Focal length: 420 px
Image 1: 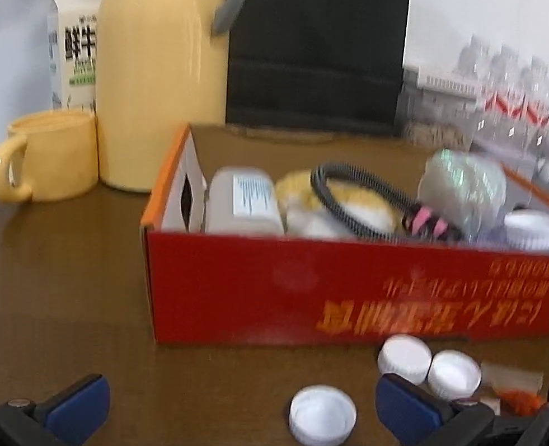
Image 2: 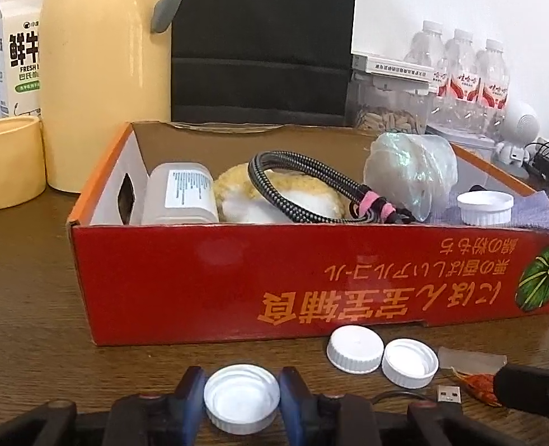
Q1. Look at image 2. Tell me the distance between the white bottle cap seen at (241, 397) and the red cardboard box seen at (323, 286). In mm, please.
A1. 82 mm.

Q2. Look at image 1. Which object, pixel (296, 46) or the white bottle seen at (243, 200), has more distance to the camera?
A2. Pixel (296, 46).

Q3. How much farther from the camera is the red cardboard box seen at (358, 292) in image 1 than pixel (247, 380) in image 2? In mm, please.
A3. 64 mm.

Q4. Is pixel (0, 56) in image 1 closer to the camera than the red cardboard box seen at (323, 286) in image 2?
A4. No.

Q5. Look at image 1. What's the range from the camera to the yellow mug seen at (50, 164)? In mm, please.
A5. 360 mm.

